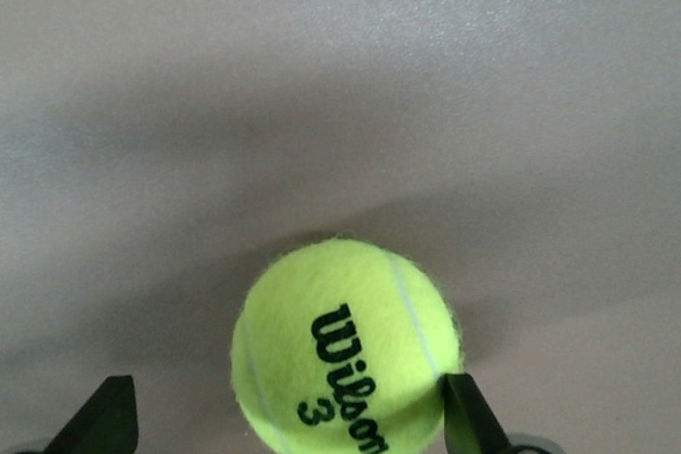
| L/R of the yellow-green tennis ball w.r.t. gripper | right |
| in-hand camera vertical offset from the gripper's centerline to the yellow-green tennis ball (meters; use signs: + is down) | -0.023 |
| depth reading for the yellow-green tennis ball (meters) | 0.139 |
